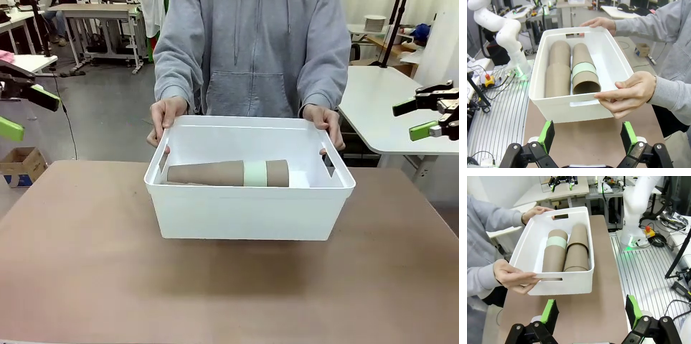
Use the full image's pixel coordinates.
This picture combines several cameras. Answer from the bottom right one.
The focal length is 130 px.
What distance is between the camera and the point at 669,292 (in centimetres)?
62.2

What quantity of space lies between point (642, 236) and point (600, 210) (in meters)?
1.871

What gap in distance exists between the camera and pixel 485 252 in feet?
1.802

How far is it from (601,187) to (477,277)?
1922 mm

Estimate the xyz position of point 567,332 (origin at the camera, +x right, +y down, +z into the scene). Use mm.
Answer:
(-51, 287, 462)

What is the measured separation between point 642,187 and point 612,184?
1.684 m

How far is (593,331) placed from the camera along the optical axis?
1.484ft

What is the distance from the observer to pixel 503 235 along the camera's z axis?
1.958 m

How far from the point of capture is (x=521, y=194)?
2.314 m

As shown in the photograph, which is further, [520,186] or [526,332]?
[520,186]

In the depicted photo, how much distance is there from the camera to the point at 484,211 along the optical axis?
1.585 ft

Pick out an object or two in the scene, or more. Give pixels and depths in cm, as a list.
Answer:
- mint green cup [555, 242]: 45.6 cm

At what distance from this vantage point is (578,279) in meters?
0.338

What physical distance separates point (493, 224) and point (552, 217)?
0.321m

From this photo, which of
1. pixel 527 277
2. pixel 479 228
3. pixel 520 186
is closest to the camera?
pixel 527 277

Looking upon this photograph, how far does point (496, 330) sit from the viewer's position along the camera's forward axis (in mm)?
1306

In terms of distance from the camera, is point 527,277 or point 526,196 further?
point 526,196

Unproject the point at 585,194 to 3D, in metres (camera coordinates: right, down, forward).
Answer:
(0.094, -1.041, 1.766)
